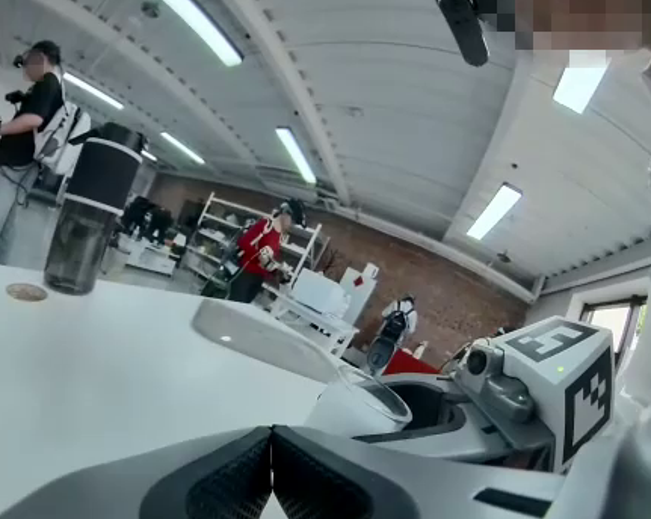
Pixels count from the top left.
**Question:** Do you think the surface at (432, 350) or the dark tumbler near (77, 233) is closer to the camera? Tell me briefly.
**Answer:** The dark tumbler near (77, 233) is the nearer one.

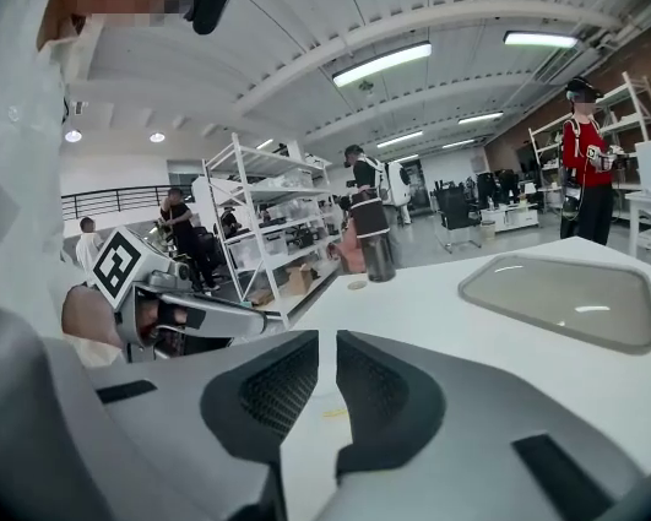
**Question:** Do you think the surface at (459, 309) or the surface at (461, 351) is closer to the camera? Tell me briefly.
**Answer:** The surface at (461, 351) is the nearer one.

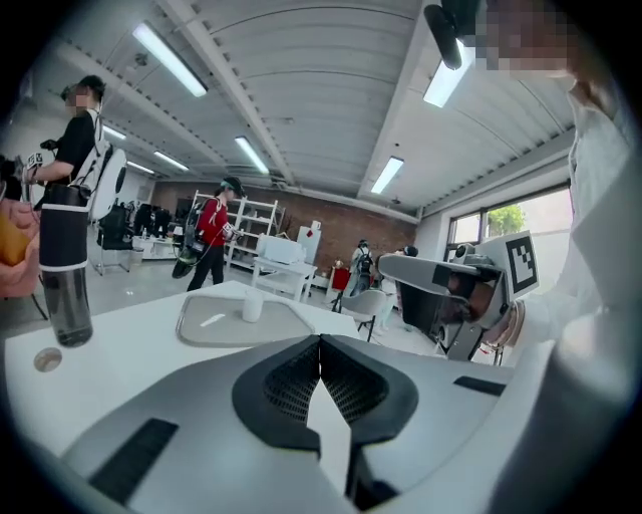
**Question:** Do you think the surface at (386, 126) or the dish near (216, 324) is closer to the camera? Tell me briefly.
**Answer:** The dish near (216, 324) is the nearer one.

